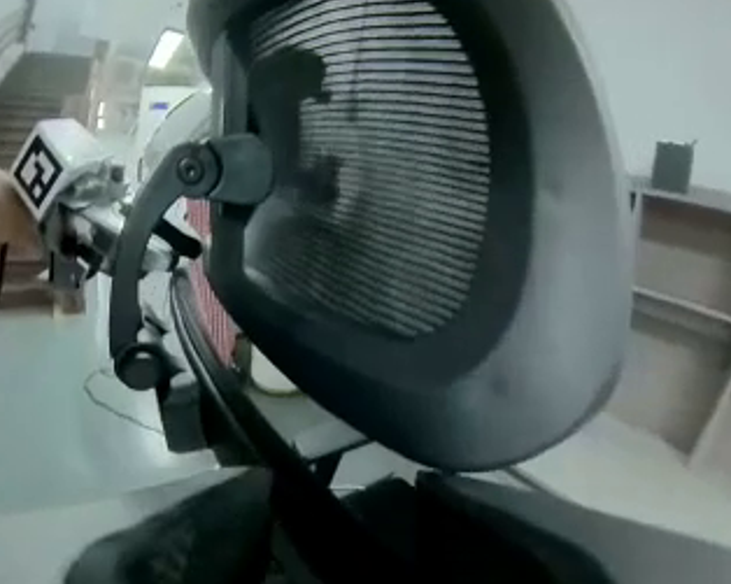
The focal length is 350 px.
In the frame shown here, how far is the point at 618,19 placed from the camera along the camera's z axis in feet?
2.46

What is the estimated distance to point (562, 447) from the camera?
26.51 inches

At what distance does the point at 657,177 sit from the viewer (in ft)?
2.21

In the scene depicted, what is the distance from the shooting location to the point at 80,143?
28.7 cm

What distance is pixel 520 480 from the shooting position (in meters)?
0.60

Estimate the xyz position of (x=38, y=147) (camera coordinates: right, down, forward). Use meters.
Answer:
(-0.306, -0.139, 0.240)

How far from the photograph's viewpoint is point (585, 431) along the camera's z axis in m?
0.74

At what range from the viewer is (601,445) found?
690mm

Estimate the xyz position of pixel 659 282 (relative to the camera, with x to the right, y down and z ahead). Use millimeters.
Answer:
(730, -24, 739)

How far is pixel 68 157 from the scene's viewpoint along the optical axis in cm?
25.1

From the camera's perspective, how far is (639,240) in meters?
0.75
